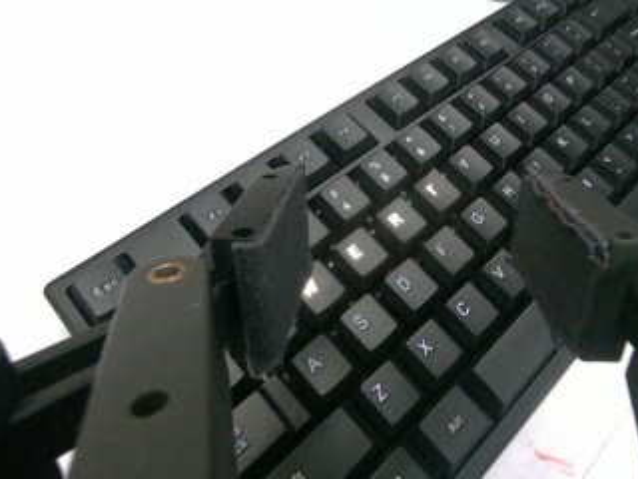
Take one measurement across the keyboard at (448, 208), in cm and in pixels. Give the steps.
Physical size ≈ 13.1 cm
Opposite edges: (374, 86), (555, 382)
Size in the image = √((555 − 374)² + (382 − 86)²) = 347 px
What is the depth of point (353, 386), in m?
0.128
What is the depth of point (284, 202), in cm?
9.5
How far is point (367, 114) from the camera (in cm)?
17.3
